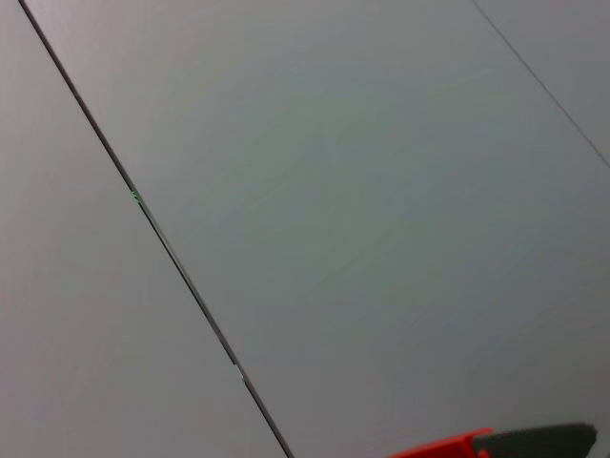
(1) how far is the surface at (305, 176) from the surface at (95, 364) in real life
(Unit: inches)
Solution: 7.8 inches
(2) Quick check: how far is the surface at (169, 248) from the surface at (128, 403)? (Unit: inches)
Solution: 4.2 inches
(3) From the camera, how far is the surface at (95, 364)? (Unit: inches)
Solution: 15.3 inches
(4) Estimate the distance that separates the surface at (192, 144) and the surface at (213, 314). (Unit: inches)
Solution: 5.1 inches
